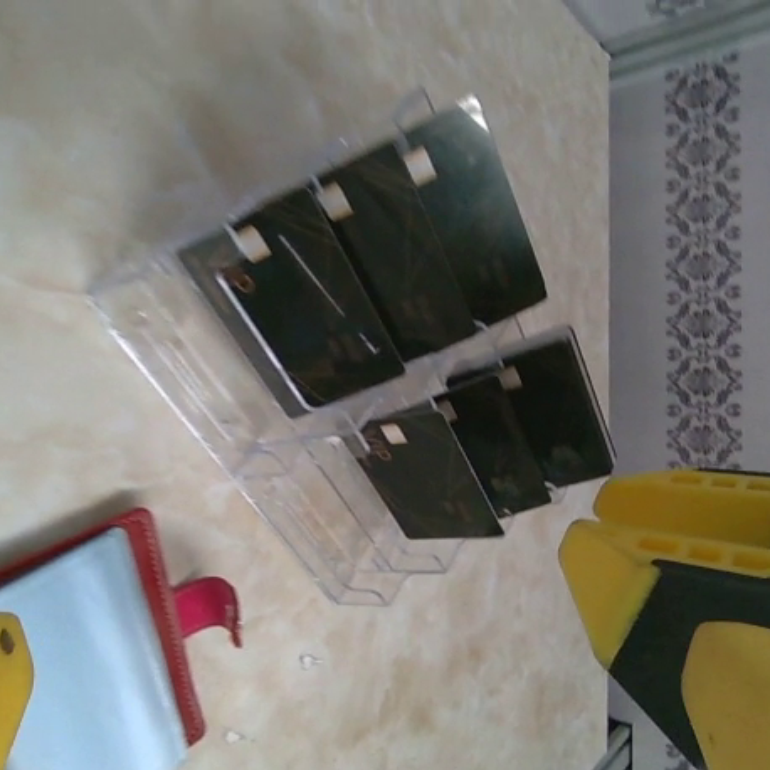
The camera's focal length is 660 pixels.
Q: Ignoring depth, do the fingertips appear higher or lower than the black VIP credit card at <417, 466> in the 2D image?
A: lower
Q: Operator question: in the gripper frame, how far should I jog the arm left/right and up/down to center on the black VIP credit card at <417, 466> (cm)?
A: right 2.8; down 8.5
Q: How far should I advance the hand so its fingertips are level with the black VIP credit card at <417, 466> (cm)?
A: 19.2
